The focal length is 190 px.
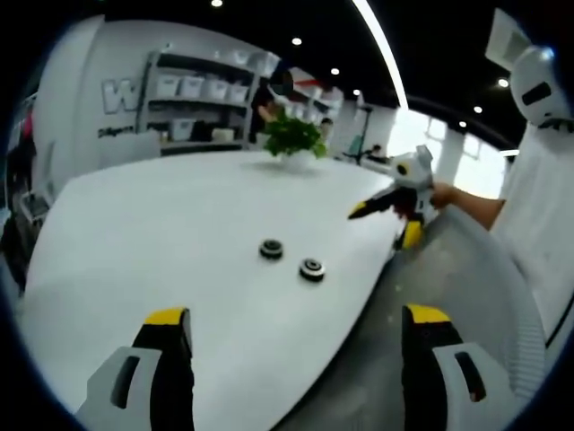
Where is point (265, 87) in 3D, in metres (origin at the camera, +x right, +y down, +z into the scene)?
(-0.232, -1.159, 1.357)

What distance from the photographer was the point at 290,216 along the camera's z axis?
1.613 feet

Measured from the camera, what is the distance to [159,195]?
1.507 ft

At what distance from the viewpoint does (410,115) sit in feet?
12.61

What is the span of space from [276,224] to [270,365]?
0.32 metres

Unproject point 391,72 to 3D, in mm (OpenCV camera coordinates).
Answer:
(1769, -2663, 2297)

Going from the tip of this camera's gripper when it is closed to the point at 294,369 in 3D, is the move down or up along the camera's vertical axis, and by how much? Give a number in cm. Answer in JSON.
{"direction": "down", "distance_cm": 10.3}

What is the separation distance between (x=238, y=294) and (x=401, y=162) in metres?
0.34

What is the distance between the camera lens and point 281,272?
30.4 centimetres

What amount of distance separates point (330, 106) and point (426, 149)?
4623 mm

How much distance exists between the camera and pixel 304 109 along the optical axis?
338.3 centimetres

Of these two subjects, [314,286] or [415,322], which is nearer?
[415,322]

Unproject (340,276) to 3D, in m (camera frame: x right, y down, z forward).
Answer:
(0.084, 0.097, 0.320)

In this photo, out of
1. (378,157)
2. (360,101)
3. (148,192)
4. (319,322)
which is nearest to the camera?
(319,322)

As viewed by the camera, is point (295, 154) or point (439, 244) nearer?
point (439, 244)

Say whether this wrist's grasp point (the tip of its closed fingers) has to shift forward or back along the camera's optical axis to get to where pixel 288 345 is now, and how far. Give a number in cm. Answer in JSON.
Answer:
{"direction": "forward", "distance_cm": 7.5}

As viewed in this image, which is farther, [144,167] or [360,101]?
[360,101]

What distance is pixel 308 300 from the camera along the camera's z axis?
0.26 m

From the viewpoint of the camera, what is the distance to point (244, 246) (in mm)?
346

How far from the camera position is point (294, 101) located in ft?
10.36

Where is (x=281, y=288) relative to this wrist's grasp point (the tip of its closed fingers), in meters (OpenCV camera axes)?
(-0.021, 0.042, 0.157)

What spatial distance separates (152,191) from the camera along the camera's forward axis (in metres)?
0.47

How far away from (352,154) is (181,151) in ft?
7.48

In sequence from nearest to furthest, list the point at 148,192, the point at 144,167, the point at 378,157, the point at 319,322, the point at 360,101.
the point at 319,322
the point at 148,192
the point at 144,167
the point at 360,101
the point at 378,157

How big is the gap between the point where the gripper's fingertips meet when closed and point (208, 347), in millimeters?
137

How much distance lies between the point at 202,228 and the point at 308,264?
0.23m

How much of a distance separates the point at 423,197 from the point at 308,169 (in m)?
0.88
